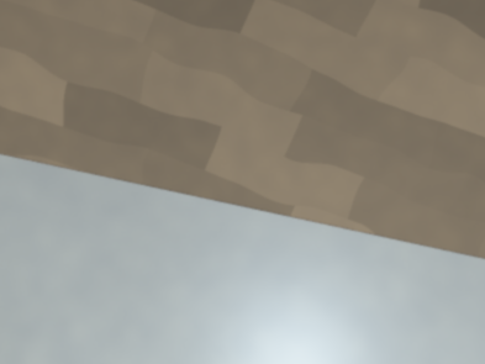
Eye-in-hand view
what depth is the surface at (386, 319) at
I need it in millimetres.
227 millimetres

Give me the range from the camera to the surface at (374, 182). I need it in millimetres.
213 millimetres

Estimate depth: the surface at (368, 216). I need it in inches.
8.5 inches

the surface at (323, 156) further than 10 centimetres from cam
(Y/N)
Y

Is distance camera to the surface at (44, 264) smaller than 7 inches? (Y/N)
N

